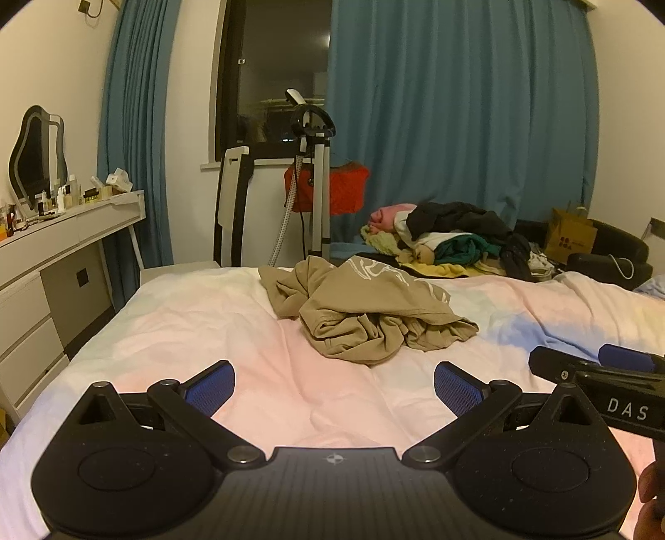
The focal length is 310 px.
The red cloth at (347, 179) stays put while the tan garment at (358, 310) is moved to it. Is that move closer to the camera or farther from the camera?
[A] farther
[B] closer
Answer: A
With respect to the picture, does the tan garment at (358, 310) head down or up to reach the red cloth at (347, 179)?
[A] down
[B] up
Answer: B
